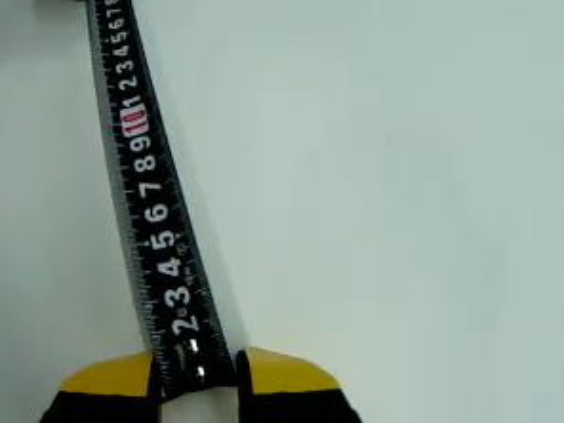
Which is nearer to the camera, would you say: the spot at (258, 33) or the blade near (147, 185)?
The blade near (147, 185)
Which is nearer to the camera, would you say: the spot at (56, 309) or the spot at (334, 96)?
The spot at (56, 309)
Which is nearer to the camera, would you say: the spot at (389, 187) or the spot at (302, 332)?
The spot at (302, 332)
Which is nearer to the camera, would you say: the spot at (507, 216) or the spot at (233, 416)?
The spot at (233, 416)
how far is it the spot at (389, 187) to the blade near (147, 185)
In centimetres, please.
9.4 cm
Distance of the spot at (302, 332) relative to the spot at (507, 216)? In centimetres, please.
10.5 cm
